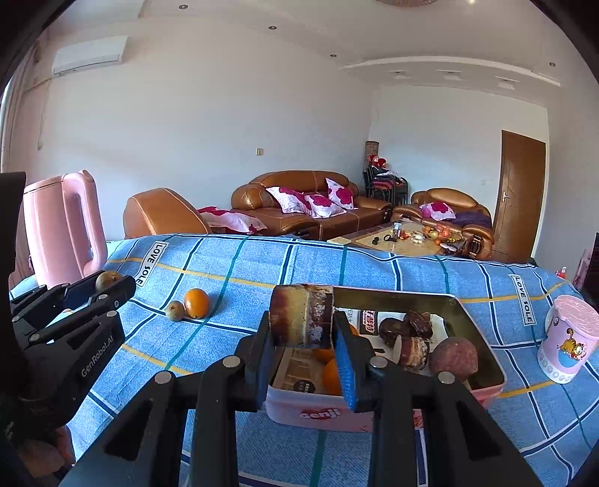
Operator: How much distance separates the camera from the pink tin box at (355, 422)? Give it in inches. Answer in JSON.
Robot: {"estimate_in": 5.3}
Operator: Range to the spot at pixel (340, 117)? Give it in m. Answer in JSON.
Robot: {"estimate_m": 3.298}
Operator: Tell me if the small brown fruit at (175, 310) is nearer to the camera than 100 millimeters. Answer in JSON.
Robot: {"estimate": false}
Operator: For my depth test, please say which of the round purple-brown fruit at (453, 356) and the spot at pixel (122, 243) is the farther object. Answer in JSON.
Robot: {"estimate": "spot at pixel (122, 243)"}
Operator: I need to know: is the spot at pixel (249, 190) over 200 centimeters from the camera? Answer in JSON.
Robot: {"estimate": true}
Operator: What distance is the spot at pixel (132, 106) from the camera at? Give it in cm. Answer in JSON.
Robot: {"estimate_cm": 134.7}
